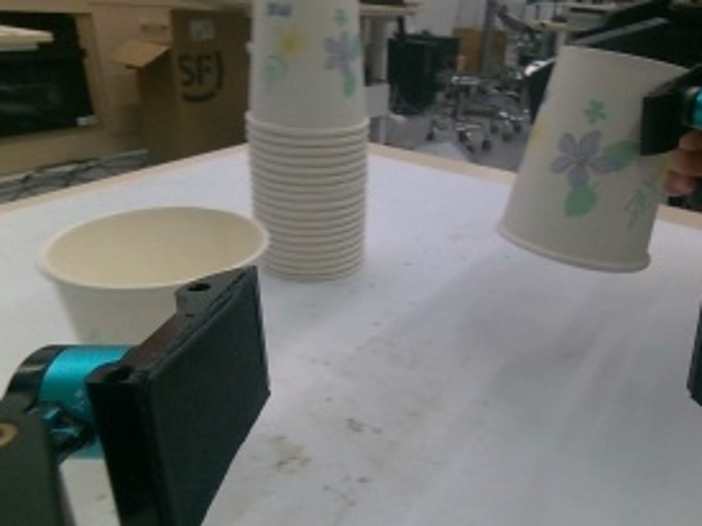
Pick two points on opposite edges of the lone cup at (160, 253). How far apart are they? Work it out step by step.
Physical size ≈ 7.1 cm
Edges: (65, 306), (235, 212)
Apparent size = √((235 - 65)² + (306 - 212)²) = 194 px
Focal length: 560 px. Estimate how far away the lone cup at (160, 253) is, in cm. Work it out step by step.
Depth = focal length × physical size / apparent size = 560 × 7.1 / 194 = 20.5 cm
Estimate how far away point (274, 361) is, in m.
0.274
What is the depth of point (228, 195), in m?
0.471
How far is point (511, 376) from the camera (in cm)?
27.9
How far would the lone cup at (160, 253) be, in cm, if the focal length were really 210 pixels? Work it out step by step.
Depth = focal length × physical size / apparent size = 210 × 7.1 / 194 = 7.7 cm
